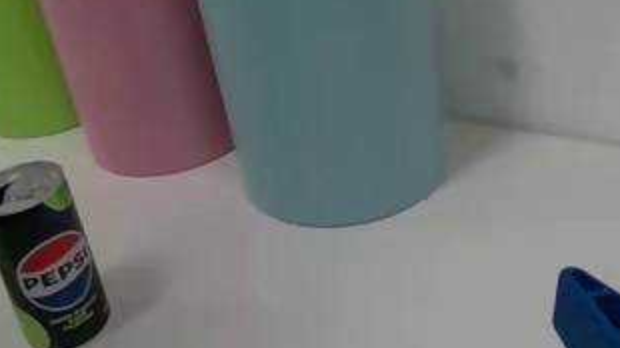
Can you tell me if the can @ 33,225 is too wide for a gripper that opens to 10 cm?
no

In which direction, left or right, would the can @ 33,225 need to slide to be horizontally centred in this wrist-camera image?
right

